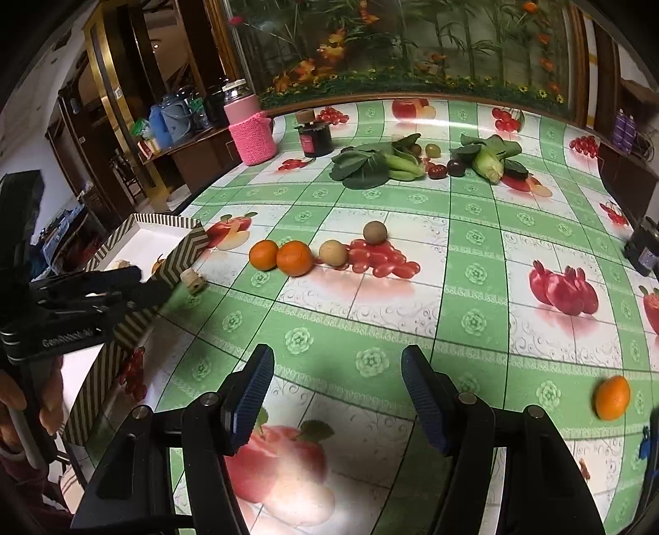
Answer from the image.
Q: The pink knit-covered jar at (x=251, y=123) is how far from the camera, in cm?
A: 38.9 cm
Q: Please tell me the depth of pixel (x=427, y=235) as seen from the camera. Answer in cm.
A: 23.4 cm
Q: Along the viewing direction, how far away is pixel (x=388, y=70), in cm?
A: 87.0 cm
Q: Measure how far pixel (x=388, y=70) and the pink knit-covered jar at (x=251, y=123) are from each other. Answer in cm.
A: 94.6 cm
